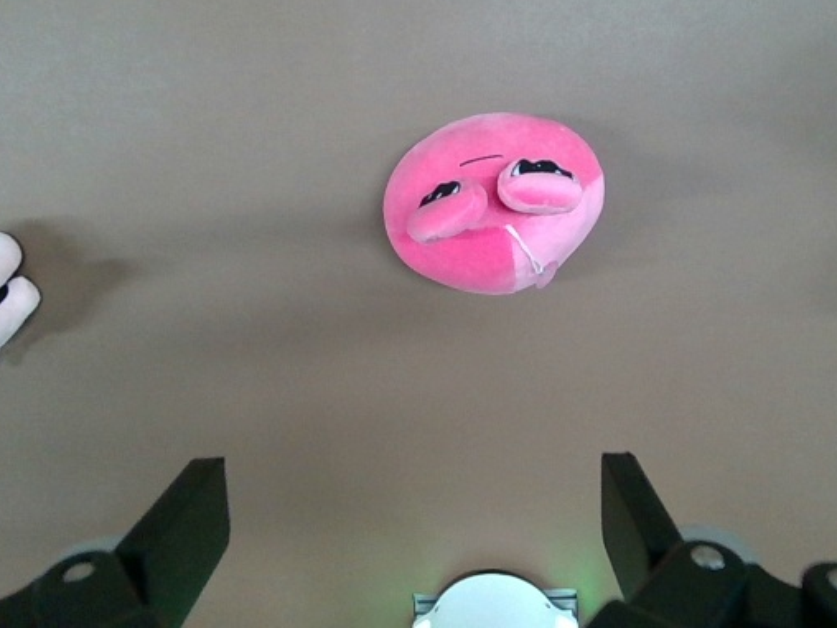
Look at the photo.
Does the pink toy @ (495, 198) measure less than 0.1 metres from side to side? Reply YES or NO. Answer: NO.
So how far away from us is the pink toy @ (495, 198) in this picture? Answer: 0.470 metres.
